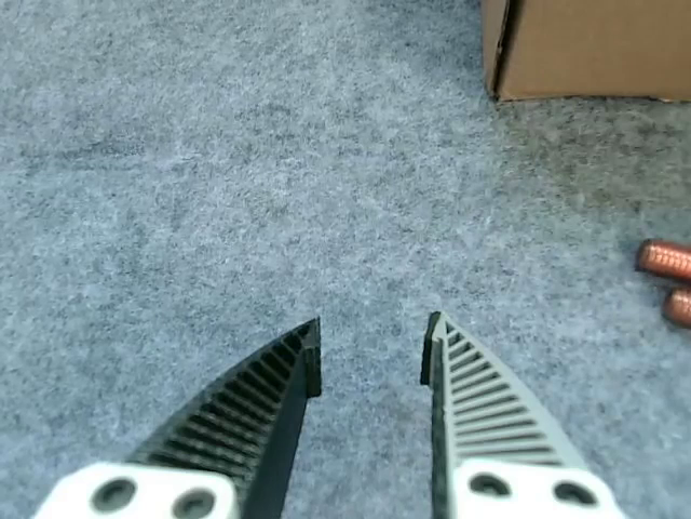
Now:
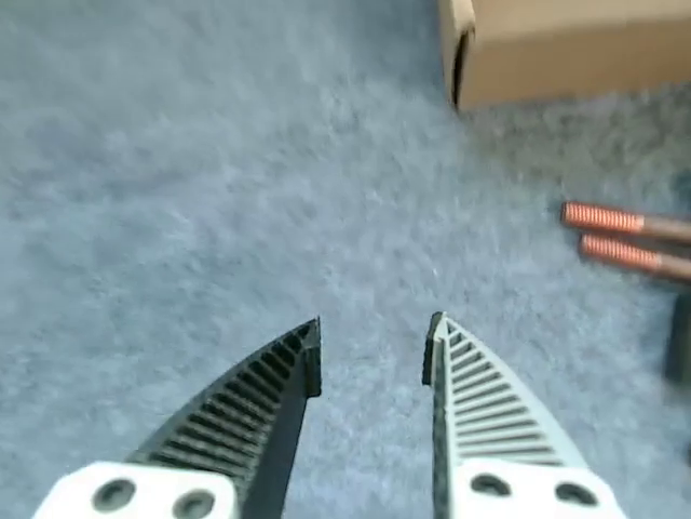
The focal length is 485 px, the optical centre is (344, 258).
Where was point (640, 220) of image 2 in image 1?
out of view
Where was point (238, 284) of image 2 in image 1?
[160, 302]
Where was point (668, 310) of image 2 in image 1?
out of view
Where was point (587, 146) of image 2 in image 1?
[678, 169]
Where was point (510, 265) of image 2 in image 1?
[558, 322]
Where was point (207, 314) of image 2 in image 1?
[109, 338]
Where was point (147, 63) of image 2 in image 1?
[109, 13]
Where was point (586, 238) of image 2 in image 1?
[679, 295]
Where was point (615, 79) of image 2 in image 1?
out of view
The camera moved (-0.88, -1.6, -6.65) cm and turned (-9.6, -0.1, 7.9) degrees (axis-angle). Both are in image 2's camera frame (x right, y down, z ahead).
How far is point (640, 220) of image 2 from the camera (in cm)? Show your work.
Same point in image 1: out of view, so can't triangulate
Depth by eye ≈ 18.7 cm
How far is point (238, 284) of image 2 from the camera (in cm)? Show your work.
Same point in image 1: (160, 302)
Lens distortion: small
Corrected for the turn = (160, 302) rotated by (9.6, 0.1, -7.9) degrees = (164, 246)
Disparity in x = 164 − 238 = -74 px
Pixels from centre = 164 − 344 = -180 px
Depth = (focal length × move right − pixels from centre × move ahead) ÷ disparity = (485 × (-0.88) − (-180) × (-6.65)) ÷ (-74) = (-426.8 − 1197) ÷ (-74) = -1623.8 ÷ (-74) = 21.9 cm
